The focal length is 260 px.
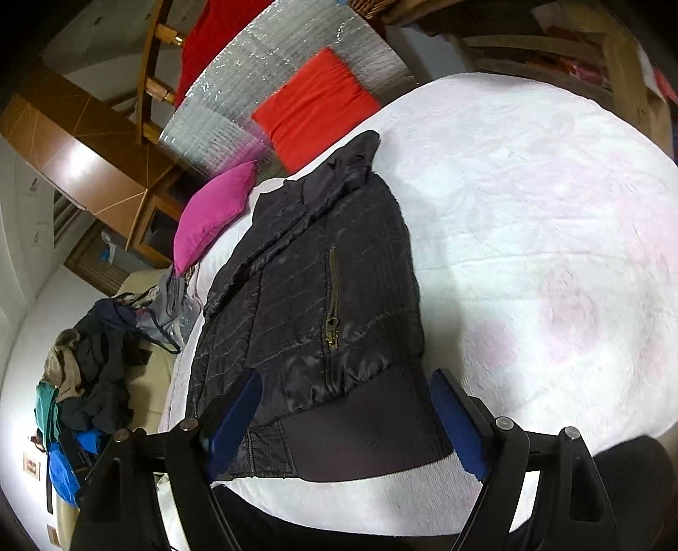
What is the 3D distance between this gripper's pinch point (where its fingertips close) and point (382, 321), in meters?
0.07

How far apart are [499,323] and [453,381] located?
0.315 ft

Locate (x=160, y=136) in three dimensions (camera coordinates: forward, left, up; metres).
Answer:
(0.762, 0.802, 0.702)

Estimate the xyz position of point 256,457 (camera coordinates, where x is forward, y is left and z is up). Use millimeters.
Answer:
(248, 101, -186)

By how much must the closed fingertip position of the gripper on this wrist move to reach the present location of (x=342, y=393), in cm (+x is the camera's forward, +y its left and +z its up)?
(6.8, 0.2, -4.0)

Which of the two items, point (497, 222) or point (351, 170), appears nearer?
point (497, 222)

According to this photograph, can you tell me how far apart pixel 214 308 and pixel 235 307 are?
0.09m

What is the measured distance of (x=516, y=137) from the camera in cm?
21.3

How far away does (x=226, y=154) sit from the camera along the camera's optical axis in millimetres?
911

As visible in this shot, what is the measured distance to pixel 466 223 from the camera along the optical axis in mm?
220

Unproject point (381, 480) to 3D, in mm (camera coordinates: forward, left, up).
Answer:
(172, -31, -148)

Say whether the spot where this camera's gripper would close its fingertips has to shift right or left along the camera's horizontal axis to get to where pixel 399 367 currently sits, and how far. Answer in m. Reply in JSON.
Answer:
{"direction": "right", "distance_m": 0.037}

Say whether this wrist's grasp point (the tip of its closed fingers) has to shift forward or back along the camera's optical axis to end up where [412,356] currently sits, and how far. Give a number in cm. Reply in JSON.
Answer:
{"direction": "forward", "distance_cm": 4.1}

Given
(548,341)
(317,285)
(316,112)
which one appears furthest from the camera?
(316,112)

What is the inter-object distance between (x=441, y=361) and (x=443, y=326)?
27 mm

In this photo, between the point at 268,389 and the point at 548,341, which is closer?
the point at 548,341

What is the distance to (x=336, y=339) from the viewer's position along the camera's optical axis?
22.1 centimetres

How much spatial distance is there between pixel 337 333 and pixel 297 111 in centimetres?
82.7

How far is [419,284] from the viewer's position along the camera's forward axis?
0.22m

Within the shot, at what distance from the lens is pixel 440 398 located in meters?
0.09

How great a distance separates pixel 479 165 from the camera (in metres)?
0.24

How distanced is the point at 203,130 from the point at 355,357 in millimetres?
1124

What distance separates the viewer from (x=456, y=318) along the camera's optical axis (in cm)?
18.6

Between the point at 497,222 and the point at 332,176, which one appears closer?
the point at 497,222

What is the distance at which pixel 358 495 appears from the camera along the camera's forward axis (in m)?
0.18

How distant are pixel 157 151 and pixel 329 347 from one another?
1.30 m

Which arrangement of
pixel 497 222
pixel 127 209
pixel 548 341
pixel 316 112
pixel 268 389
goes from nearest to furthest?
pixel 548 341, pixel 497 222, pixel 268 389, pixel 316 112, pixel 127 209
